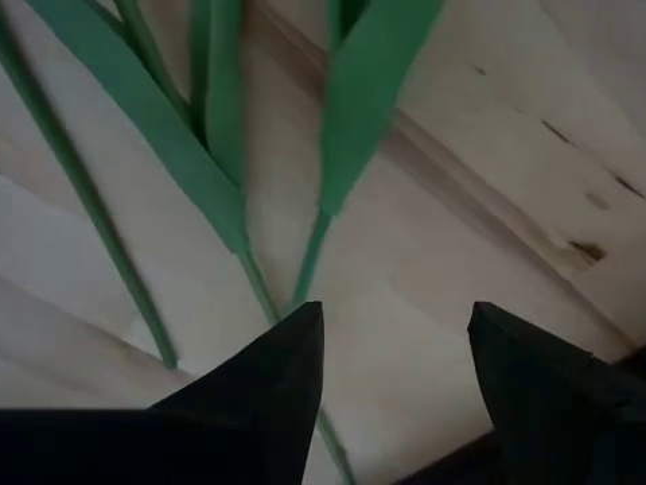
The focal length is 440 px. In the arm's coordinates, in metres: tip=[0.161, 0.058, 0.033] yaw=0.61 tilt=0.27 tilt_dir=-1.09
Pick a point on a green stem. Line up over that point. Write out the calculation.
Green stem: pixel (11, 58)
Going straight down, the gripper lands at: (398, 223)
Gap right in the picture ≈ -0.106 m
Gap up in the picture ≈ 0.051 m
Picture right, in the arm's axes = (cos(yaw), sin(yaw)) = (cos(0.61), sin(0.61)) = (0.820, 0.573)
Picture up, in the arm's axes = (-sin(yaw), cos(yaw)) = (-0.573, 0.820)
Move = gap right × picture right + gap up × picture up = -0.106 × (0.820, 0.573) + 0.051 × (-0.573, 0.820) = (-0.116, -0.019) m
Target = tip + move = (0.161, 0.058) + (-0.116, -0.019) = (0.045, 0.039) m
Distance to move = √((-0.116)² + (-0.019)²) = 0.118 m
Already lined up (within 0.02 m)? 0.118 ≥ 0.02, so no
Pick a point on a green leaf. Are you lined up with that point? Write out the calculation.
Green leaf: pixel (82, 31)
Going straight down, the gripper lands at: (398, 223)
Gap right in the picture ≈ -0.075 m
Gap up in the picture ≈ 0.060 m
Picture right, in the arm's axes = (cos(yaw), sin(yaw)) = (cos(0.61), sin(0.61)) = (0.820, 0.573)
Picture up, in the arm's axes = (-sin(yaw), cos(yaw)) = (-0.573, 0.820)
Move = gap right × picture right + gap up × picture up = -0.075 × (0.820, 0.573) + 0.060 × (-0.573, 0.820) = (-0.096, 0.006) m
Target = tip + move = (0.161, 0.058) + (-0.096, 0.006) = (0.065, 0.064) m
Distance to move = √((-0.096)² + 0.006²) = 0.096 m
Lined up (within 0.02 m)? 0.096 ≥ 0.02, so no
